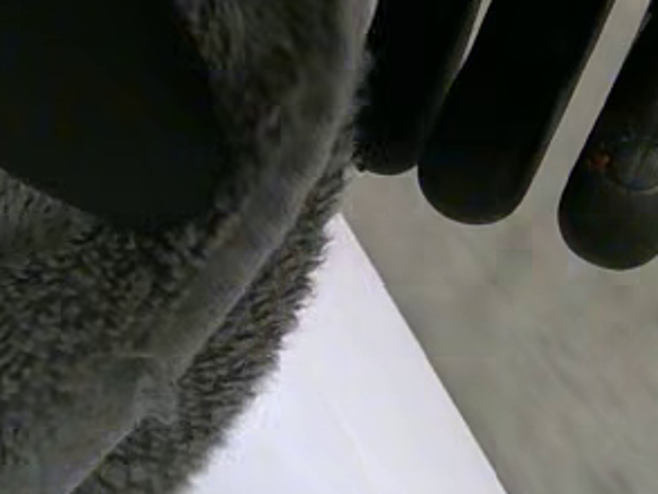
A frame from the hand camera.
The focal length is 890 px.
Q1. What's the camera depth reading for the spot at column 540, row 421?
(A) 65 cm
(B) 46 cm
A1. (A) 65 cm

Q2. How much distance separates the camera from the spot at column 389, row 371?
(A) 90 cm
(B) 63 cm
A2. (B) 63 cm

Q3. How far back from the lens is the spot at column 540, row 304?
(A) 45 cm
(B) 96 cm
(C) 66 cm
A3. (C) 66 cm

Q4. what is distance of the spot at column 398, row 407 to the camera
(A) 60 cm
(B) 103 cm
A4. (A) 60 cm

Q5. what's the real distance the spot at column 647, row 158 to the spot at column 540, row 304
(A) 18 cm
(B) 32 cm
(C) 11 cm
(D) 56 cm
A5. (D) 56 cm

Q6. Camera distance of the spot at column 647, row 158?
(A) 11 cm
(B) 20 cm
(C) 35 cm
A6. (A) 11 cm

